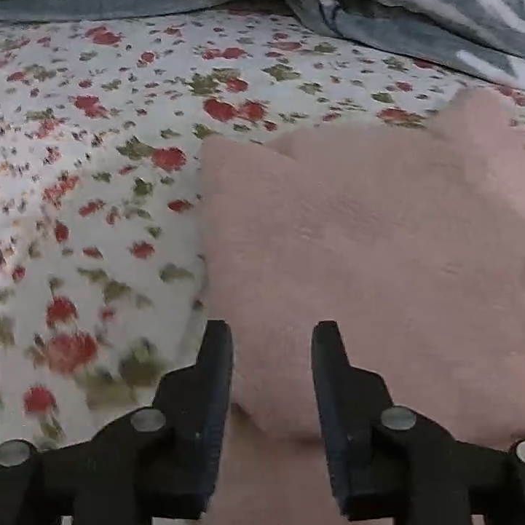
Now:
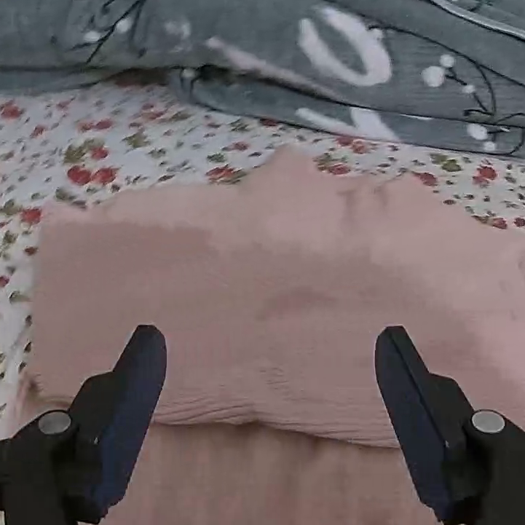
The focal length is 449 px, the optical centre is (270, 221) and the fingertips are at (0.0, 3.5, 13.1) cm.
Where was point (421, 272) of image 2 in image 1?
out of view
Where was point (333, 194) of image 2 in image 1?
[521, 148]
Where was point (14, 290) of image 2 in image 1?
[165, 262]
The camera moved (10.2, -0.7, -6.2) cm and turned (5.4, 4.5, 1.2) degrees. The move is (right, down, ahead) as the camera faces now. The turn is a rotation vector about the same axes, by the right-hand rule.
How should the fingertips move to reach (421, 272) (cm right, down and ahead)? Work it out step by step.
Match in image 1: out of view, so can't triangulate
Estimated depth ~ 29.8 cm
Right of the camera ~ 10.5 cm
Down from the camera ~ 3.5 cm
From the fingertips = (right, down, depth) - fingertips = (10.5, 3.5, 29.8) - (0.0, 3.5, 13.1) = (10.5, 0.0, 16.7) cm
Between the fingers? no
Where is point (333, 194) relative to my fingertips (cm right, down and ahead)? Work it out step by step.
Match in image 1: (521, 148)
Lens distortion: too large to triangulate
Estimated depth ~ 35.3 cm
Right of the camera = (x - centre x) * depth / focal length = (333 - 270) * 35.3 / 449 = 5.0 cm
Down from the camera = (y - centre y) * depth / focal length = (194 - 221) * 35.3 / 449 = -2.1 cm
From the fingertips = (right, down, depth) - fingertips = (5.0, -2.1, 35.3) - (0.0, 3.5, 13.1) = (5.0, -5.6, 22.2) cm
Between the fingers? no
